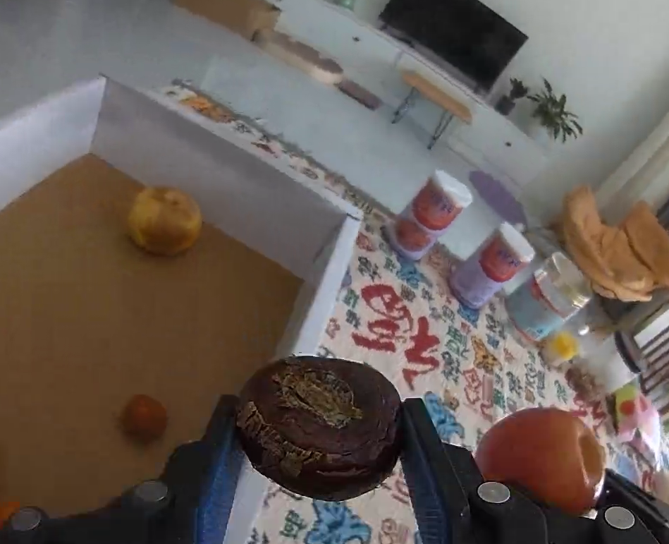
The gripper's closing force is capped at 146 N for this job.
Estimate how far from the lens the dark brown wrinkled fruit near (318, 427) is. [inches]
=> Its depth is about 3.9 inches.
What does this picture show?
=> A gripper is holding a dark, wrinkled, round fruit beside an open box with fruit in it, on a patterned cloth in a living room.
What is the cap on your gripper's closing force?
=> 146 N
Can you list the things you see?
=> I see a dark brown wrinkled fruit, a reddish fruit, a white-sided box with a yellow fruit and a small red one inside, some containers, a patterned cloth, a TV and a potted plant.
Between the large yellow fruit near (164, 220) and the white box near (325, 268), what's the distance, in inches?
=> About 5.8 inches apart.
